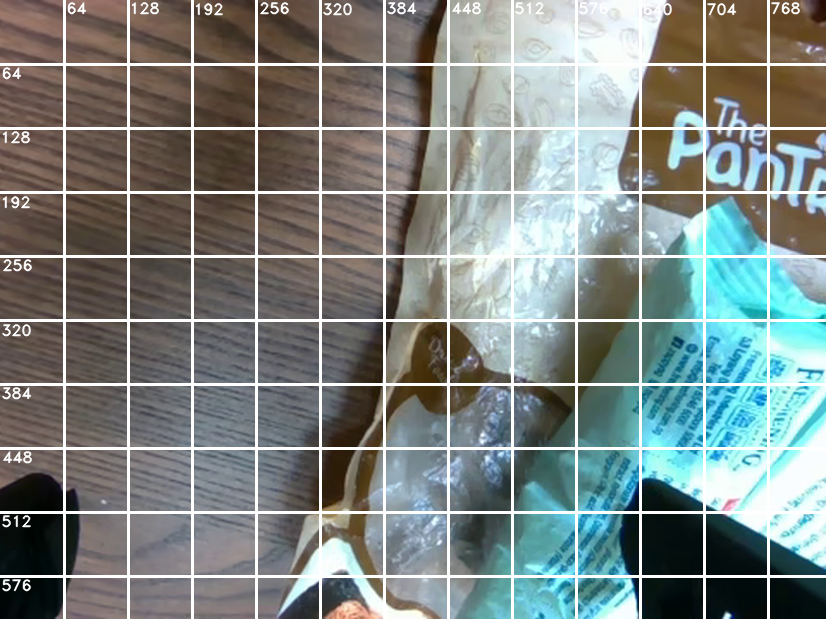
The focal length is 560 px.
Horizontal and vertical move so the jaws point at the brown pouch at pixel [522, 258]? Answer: 4.2 centimetres right and 2.9 centimetres up in the gripper frame.
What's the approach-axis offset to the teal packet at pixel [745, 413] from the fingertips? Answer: 0.5 centimetres more.
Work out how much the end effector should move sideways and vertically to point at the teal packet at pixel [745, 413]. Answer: Just 7.0 centimetres right and 1.6 centimetres up.
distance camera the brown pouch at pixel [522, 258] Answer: About 12.1 centimetres from the camera.
